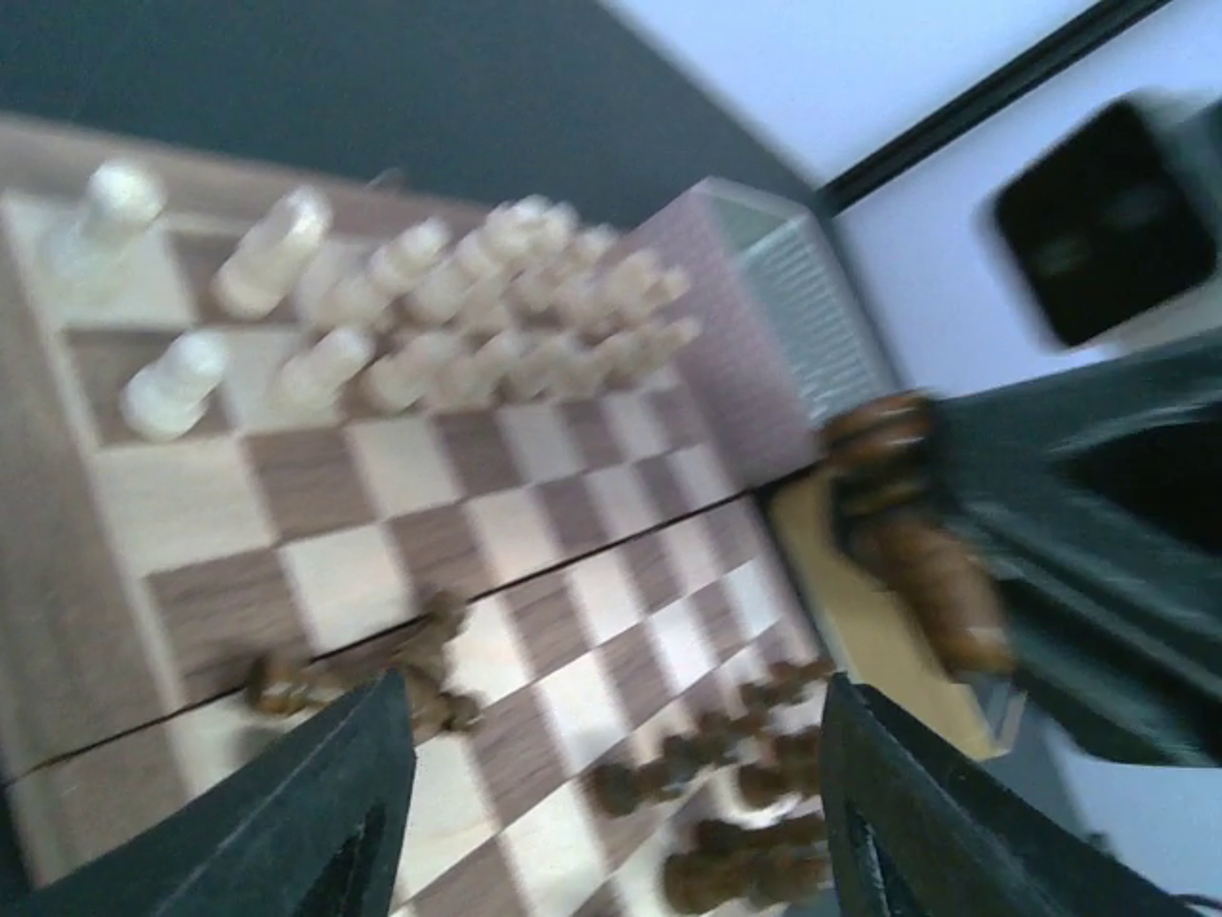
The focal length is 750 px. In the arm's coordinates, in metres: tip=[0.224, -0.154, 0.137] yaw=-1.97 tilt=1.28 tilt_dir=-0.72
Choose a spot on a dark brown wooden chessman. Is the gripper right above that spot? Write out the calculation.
Dark brown wooden chessman: at (875, 444)
Going straight down, the gripper lands at: (247, 844)
Gap right in the picture ≈ 0.005 m
Gap up in the picture ≈ 0.027 m
Picture right, in the arm's axes = (cos(yaw), sin(yaw)) = (cos(-1.97), sin(-1.97)) = (-0.389, -0.921)
Picture up, in the arm's axes = (-sin(yaw), cos(yaw)) = (0.921, -0.389)
Move = gap right × picture right + gap up × picture up = 0.005 × (-0.389, -0.921) + 0.027 × (0.921, -0.389) = (0.023, -0.015) m
Target = tip + move = (0.224, -0.154) + (0.023, -0.015) = (0.247, -0.169) m
Length of the move = √(0.023² + (-0.015)²) = 0.027 m
Lined up (within 0.02 m)? 0.027 ≥ 0.02, so no
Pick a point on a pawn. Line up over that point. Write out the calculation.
Pawn: at (167, 392)
Going straight down, the gripper lands at: (247, 844)
Gap right in the picture ≈ -0.054 m
Gap up in the picture ≈ 0.078 m
Picture right, in the arm's axes = (cos(yaw), sin(yaw)) = (cos(-1.97), sin(-1.97)) = (-0.389, -0.921)
Picture up, in the arm's axes = (-sin(yaw), cos(yaw)) = (0.921, -0.389)
Move = gap right × picture right + gap up × picture up = -0.054 × (-0.389, -0.921) + 0.078 × (0.921, -0.389) = (0.093, 0.019) m
Target = tip + move = (0.224, -0.154) + (0.093, 0.019) = (0.317, -0.135) m
Length of the move = √(0.093² + 0.019²) = 0.095 m
Already lined up (within 0.02 m)? 0.095 ≥ 0.02, so no
